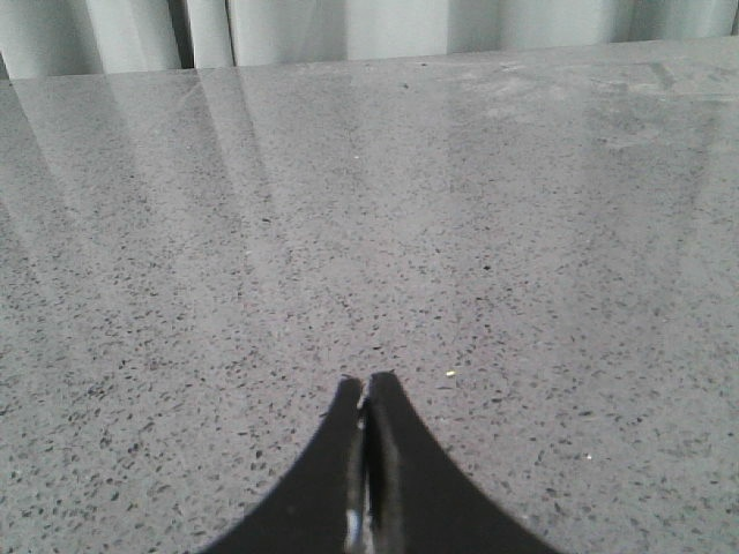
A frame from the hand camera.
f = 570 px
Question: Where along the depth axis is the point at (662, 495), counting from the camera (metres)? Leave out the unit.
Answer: 0.162

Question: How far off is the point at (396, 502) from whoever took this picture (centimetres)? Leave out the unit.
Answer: 7.1

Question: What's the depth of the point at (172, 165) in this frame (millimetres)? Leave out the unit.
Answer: 394

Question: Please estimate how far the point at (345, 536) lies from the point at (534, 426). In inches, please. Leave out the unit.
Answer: 5.4

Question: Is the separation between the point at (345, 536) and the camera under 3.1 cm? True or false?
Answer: False.

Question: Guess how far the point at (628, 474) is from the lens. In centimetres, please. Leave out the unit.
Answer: 16.9

